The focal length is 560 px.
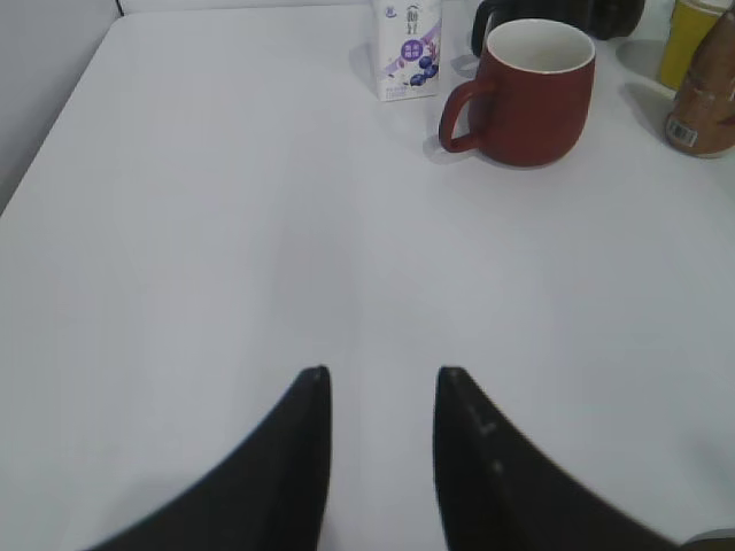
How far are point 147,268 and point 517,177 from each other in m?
0.28

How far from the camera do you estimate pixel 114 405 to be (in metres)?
0.32

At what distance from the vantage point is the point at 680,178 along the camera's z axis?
1.414 feet

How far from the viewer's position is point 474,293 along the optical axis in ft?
1.19

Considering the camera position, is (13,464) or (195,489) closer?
(195,489)

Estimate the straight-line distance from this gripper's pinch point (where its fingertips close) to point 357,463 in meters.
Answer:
0.19

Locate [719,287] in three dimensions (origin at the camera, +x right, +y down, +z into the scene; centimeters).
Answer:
(22.2, 2.0, 36.0)

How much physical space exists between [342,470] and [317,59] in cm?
41.4

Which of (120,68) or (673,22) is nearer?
(673,22)

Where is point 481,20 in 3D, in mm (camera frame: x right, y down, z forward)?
(98, -202, 487)

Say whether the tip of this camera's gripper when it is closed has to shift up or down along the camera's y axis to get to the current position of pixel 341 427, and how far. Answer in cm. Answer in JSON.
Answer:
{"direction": "down", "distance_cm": 5.7}

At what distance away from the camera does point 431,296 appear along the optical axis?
36.1cm

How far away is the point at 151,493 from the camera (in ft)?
0.93

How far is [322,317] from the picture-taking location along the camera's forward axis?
353mm

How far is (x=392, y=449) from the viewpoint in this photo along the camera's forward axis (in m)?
0.29

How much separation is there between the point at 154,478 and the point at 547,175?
0.34 m

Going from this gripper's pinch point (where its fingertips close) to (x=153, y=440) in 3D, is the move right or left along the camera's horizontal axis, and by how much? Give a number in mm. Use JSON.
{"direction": "left", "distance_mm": 117}

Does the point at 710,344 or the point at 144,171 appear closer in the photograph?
the point at 710,344

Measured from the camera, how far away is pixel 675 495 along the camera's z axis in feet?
0.91

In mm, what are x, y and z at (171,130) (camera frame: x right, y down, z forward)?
(-169, -109, 490)

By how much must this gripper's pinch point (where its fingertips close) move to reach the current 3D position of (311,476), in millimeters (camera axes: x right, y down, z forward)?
(-12, 1, -27)

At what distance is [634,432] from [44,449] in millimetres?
310

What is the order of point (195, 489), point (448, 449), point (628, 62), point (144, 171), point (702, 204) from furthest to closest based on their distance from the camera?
1. point (628, 62)
2. point (144, 171)
3. point (702, 204)
4. point (448, 449)
5. point (195, 489)

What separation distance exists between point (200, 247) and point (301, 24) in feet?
1.08

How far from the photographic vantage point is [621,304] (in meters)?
0.35

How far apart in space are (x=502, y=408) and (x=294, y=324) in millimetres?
132

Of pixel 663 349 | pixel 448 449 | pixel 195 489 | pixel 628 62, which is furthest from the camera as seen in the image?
pixel 628 62
